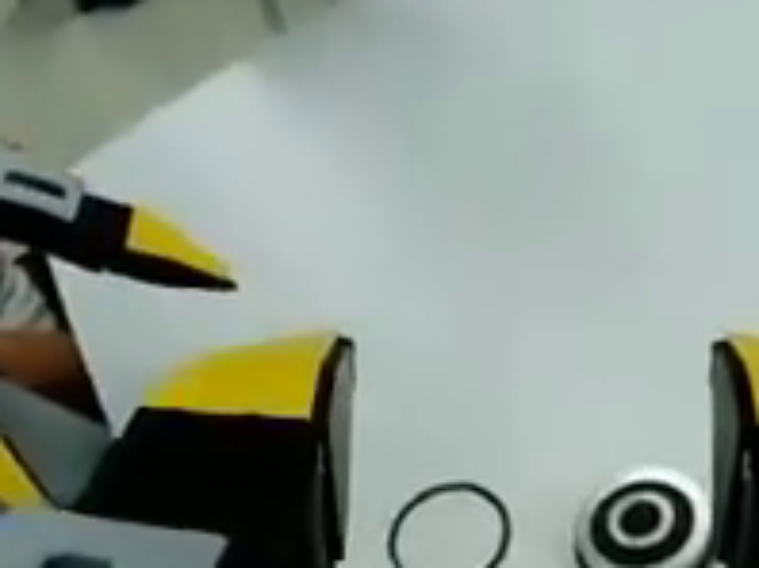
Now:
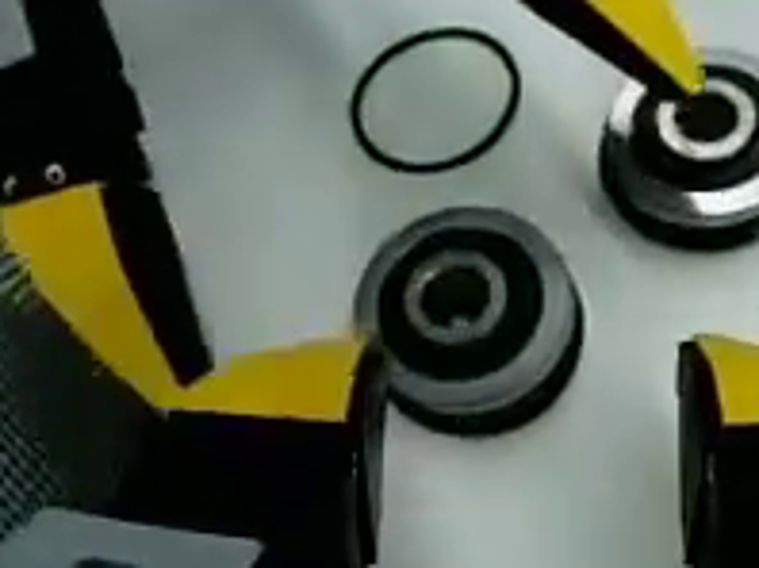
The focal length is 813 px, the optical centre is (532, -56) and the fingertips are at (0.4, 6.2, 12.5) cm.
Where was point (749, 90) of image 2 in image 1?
[666, 494]
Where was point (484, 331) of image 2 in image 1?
out of view
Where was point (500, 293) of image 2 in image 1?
out of view
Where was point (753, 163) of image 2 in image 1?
[680, 538]
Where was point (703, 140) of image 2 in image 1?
[640, 534]
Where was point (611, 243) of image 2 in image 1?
out of view
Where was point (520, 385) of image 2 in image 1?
out of view
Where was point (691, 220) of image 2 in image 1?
out of view
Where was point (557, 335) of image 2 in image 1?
out of view
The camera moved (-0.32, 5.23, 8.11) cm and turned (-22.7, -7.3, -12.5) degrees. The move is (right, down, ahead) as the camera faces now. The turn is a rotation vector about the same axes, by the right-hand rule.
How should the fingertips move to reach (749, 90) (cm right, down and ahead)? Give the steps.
Match in image 1: (666, 494)
Lens distortion: too large to triangulate
Depth ≈ 16.2 cm
Right of the camera ≈ 4.5 cm
Down from the camera ≈ 3.0 cm
From the fingertips = (right, down, depth) − fingertips = (4.5, 3.0, 16.2) − (0.4, 6.2, 12.5) = (4.1, -3.2, 3.7) cm
Between the fingers? no
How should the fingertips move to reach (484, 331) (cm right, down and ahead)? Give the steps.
Match in image 1: out of view, so can't triangulate
Depth ≈ 13.3 cm
Right of the camera ≈ -0.8 cm
Down from the camera ≈ 6.9 cm
From the fingertips = (right, down, depth) − fingertips = (-0.8, 6.9, 13.3) − (0.4, 6.2, 12.5) = (-1.2, 0.7, 0.8) cm
Between the fingers? maybe
